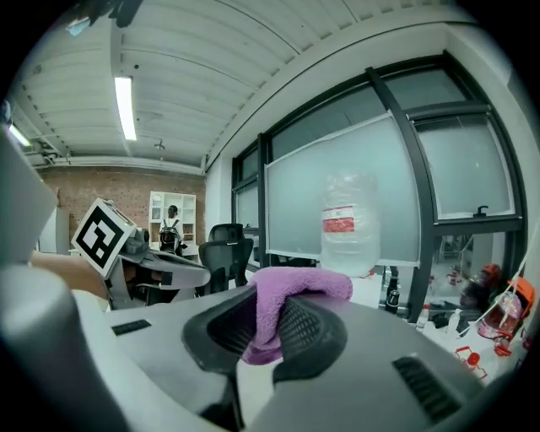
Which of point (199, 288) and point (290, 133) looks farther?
point (290, 133)

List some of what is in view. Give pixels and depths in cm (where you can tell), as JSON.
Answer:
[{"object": "person", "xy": [171, 226]}, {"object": "cloth", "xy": [282, 300], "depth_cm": 7.9}]

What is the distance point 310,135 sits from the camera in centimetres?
130.0

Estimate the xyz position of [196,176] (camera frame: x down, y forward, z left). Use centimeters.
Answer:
(-111.9, 288.0, 189.4)

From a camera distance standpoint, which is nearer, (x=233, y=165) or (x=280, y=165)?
(x=280, y=165)

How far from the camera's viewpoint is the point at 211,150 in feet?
8.31

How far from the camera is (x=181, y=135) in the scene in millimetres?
1859

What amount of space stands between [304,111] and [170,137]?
2.43m

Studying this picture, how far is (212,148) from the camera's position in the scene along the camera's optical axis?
248.7 cm

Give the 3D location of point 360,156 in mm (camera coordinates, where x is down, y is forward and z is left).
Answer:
(-544, 880, -761)

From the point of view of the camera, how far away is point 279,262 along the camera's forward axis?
1.69 m

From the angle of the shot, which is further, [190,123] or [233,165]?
[233,165]

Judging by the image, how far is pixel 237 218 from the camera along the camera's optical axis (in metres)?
2.36

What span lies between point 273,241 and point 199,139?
8.002 feet

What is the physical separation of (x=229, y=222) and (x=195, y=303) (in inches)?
94.23

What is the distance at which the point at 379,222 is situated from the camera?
398mm

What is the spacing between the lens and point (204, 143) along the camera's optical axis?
2.25m

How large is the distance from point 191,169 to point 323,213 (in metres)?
3.16
